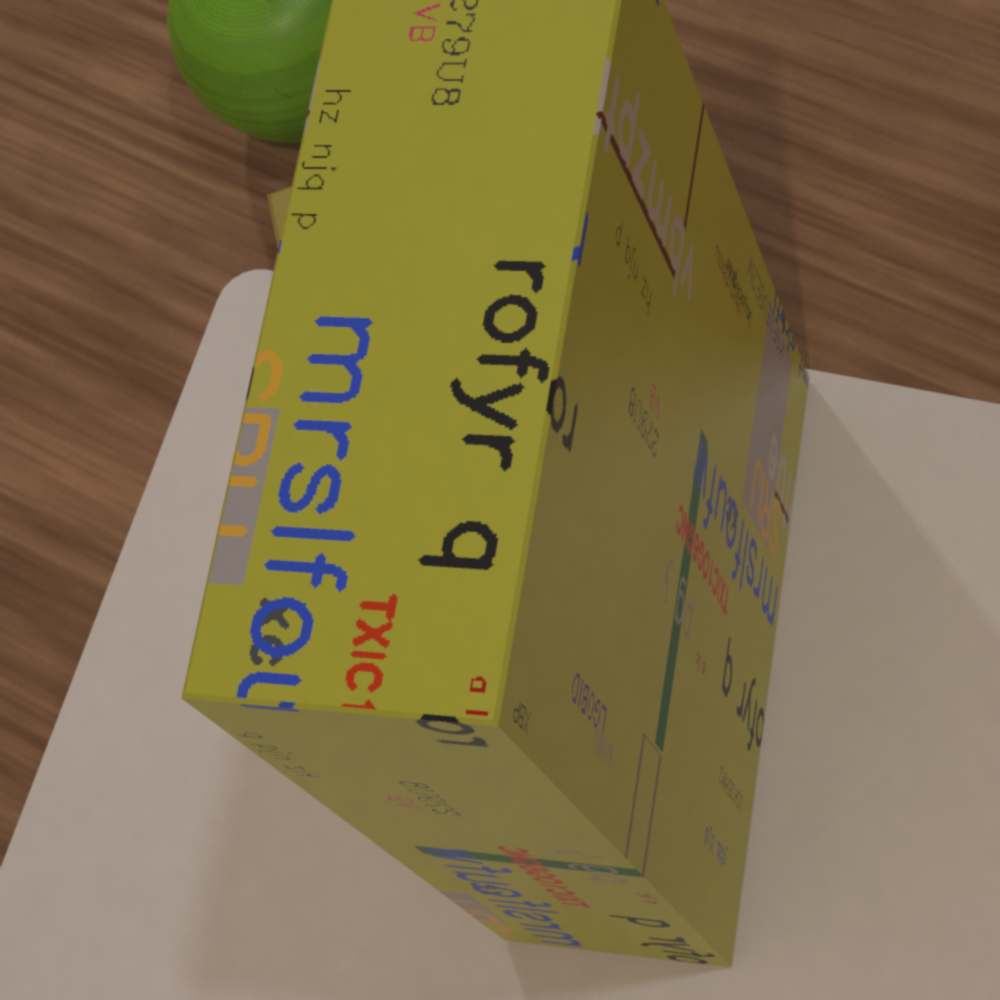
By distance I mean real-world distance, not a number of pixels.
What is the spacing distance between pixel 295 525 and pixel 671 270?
110 millimetres

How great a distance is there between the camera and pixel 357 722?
0.41 meters

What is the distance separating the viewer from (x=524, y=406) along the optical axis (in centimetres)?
41.3

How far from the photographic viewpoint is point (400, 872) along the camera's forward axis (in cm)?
60.9

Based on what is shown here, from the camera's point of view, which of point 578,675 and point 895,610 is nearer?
point 578,675

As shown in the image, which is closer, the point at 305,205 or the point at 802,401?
the point at 305,205

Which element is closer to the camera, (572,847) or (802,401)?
(572,847)

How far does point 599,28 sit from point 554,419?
0.08 m

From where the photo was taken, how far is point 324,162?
1.455ft

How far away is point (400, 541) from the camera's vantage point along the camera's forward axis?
410 millimetres

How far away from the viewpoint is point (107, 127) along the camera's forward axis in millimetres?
725

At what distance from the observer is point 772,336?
0.58m

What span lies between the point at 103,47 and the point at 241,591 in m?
0.36

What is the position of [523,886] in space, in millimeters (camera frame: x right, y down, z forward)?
(5, 84, 523)

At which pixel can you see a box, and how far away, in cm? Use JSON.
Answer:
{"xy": [515, 475], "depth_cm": 40.9}

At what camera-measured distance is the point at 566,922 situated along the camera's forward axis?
55.6 cm

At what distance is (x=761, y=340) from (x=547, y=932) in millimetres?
150

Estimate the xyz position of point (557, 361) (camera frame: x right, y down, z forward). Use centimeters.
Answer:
(1.0, -2.4, 41.5)
